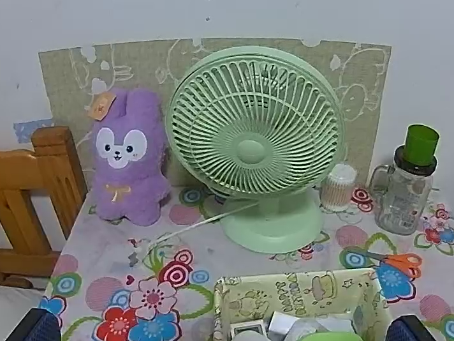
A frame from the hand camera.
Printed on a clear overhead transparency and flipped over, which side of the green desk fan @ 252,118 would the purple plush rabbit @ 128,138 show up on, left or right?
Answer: Right
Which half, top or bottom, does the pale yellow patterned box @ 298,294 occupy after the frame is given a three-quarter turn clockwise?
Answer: Top
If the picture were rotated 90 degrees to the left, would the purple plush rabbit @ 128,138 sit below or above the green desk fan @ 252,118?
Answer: Below
